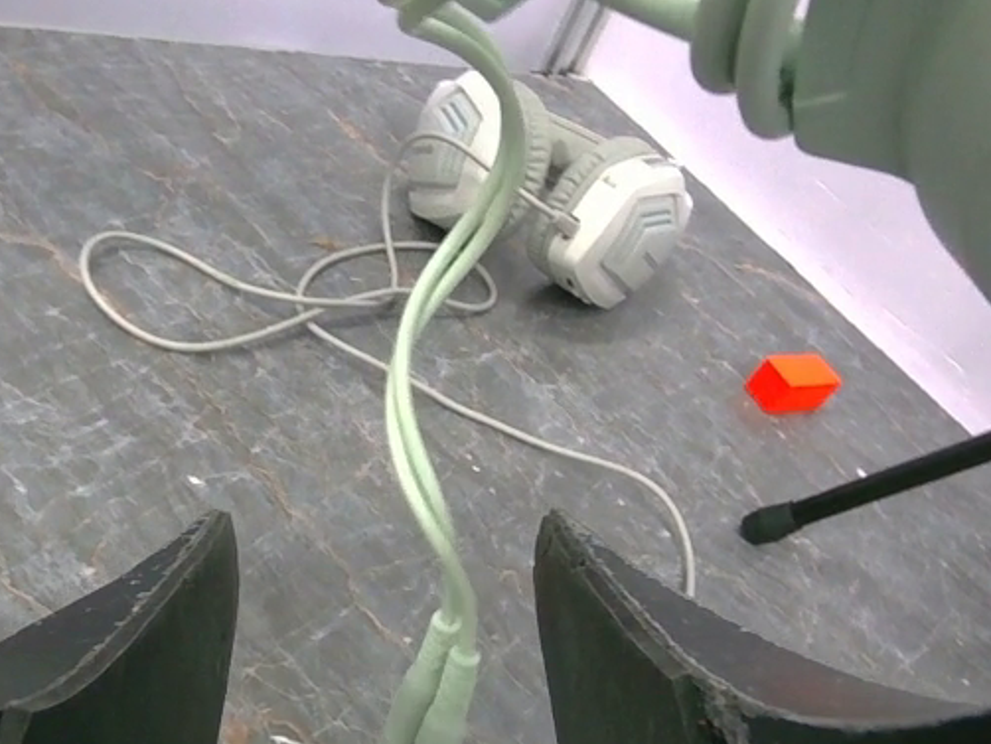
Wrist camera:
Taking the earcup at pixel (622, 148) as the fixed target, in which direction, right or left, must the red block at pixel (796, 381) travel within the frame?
left
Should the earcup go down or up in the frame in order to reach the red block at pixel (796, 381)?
down
